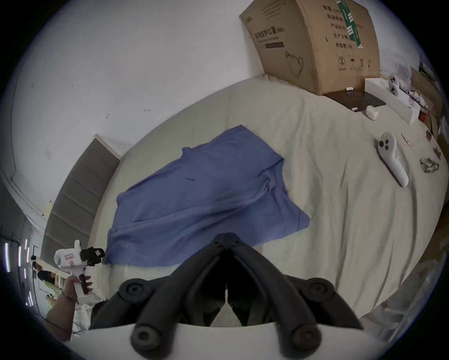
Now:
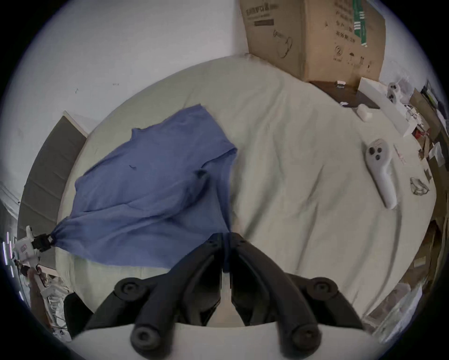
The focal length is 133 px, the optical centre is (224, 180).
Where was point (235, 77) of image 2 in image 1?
[262, 99]
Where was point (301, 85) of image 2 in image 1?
[318, 99]
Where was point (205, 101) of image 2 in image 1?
[245, 122]
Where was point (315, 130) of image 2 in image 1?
[336, 137]
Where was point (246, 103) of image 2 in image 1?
[279, 121]
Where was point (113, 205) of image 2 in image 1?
[171, 213]
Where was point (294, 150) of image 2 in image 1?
[324, 154]
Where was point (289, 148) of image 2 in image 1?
[320, 153]
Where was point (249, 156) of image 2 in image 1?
[292, 162]
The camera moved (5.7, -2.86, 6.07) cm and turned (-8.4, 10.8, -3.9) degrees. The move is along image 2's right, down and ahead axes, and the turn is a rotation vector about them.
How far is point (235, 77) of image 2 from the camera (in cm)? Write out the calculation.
In image 1: (262, 99)
Lens distortion: too large to triangulate
Depth ≈ 37.1 cm
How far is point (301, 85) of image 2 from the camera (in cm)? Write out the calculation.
In image 1: (318, 99)
Lens distortion: too large to triangulate
Depth ≈ 29.1 cm
